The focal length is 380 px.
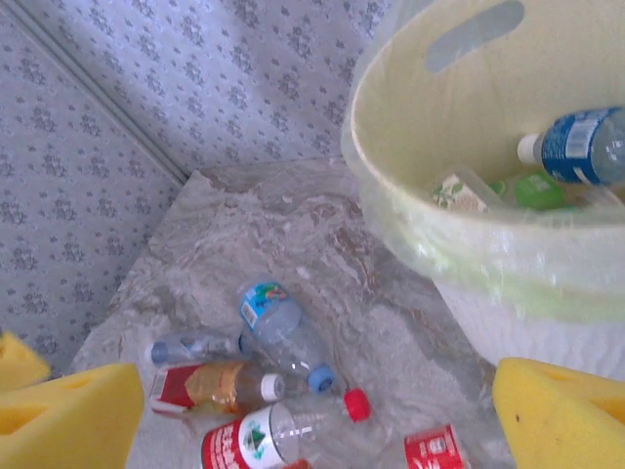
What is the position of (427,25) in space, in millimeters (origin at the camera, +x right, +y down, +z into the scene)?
(91, -168, 303)

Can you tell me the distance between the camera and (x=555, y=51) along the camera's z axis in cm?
32.5

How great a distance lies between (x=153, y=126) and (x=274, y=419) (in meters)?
0.71

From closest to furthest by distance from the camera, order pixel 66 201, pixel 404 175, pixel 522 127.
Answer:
1. pixel 404 175
2. pixel 522 127
3. pixel 66 201

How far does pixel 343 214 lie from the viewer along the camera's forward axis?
634 mm

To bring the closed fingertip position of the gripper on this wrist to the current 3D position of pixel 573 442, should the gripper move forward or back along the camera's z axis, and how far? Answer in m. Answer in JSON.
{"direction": "back", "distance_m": 0.026}

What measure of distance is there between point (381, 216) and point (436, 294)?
0.29 meters

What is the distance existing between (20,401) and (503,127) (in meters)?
0.42

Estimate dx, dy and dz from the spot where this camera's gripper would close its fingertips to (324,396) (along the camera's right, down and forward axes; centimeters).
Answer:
(1.1, 14.9, 34.1)

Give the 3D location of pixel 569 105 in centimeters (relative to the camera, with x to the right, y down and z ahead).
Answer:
(23.9, -12.1, 35.3)

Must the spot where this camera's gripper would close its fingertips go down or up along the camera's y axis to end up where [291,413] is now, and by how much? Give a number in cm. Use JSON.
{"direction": "down", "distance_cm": 16.1}

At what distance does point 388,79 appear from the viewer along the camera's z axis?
29.6 centimetres

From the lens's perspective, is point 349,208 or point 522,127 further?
point 349,208

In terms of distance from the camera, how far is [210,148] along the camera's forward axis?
85.5 cm

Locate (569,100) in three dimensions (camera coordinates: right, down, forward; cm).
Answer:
(23.8, -12.5, 35.0)

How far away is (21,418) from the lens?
0.07 meters

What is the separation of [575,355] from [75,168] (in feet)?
2.84

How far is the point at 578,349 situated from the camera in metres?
0.25

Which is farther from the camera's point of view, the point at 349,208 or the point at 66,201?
the point at 66,201

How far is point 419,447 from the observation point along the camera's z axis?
13.26 inches

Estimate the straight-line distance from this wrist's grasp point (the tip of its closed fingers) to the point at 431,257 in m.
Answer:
0.14

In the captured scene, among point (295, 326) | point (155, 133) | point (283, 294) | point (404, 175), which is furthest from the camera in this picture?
point (155, 133)

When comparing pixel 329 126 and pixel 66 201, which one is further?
pixel 66 201

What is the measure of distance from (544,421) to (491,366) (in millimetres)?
374

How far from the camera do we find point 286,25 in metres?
0.54

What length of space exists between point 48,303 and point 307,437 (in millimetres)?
608

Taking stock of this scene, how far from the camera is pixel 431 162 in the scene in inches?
14.69
